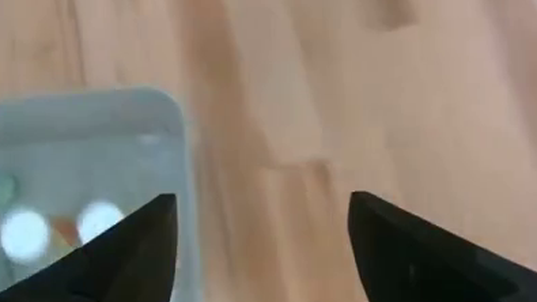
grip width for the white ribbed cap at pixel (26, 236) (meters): 0.03
